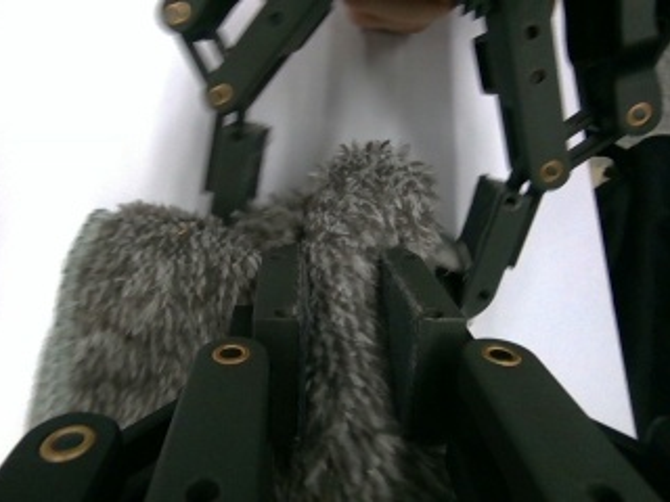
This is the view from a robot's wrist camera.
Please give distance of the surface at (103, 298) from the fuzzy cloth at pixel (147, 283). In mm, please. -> 9
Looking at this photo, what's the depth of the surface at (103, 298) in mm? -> 83
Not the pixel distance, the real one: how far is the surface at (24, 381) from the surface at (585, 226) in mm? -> 199
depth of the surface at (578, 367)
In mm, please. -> 156
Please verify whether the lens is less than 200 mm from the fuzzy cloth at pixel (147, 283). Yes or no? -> yes
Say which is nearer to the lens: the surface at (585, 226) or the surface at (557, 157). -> surface at (557, 157)
